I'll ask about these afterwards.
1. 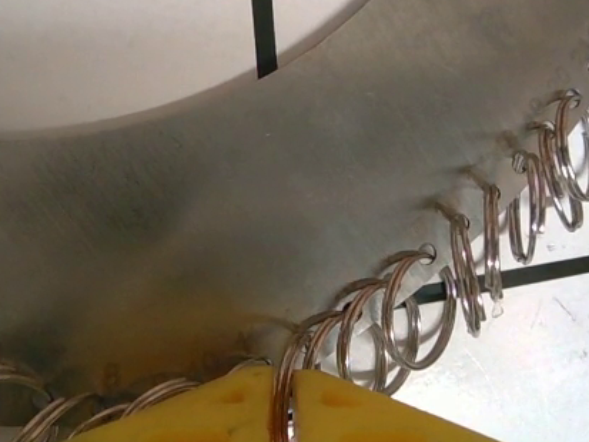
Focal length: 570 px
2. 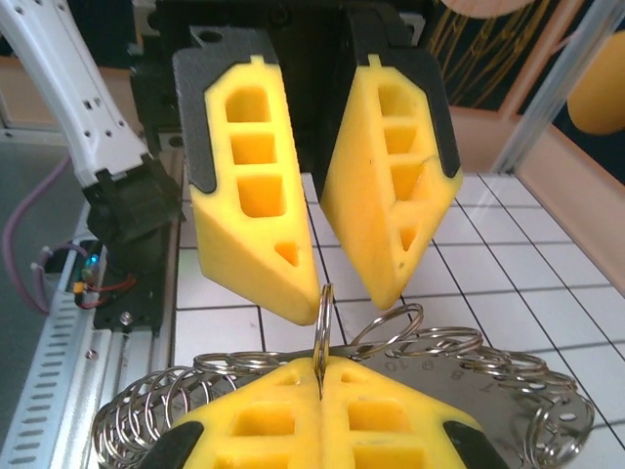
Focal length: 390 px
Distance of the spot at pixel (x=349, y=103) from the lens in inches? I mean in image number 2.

The depth is 4.5 inches.

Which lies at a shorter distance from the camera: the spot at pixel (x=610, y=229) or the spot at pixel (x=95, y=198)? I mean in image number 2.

The spot at pixel (x=95, y=198) is in front.

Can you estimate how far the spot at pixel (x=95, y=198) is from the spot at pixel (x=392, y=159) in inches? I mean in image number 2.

Roughly 14.4 inches.

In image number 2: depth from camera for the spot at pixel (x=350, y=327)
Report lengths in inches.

19.2 inches or so.

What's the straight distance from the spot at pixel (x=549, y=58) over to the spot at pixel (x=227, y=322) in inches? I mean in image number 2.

Somewhere around 30.5 inches.

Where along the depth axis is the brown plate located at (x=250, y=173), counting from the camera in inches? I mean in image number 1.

4.0 inches or so.

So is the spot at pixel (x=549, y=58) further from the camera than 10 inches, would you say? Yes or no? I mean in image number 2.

Yes

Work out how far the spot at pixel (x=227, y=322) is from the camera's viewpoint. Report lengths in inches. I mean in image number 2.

18.0 inches, roughly.

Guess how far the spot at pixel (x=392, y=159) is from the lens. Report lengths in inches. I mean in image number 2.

Maybe 4.0 inches.

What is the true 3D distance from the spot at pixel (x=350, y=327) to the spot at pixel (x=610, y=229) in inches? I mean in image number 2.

~21.9 inches

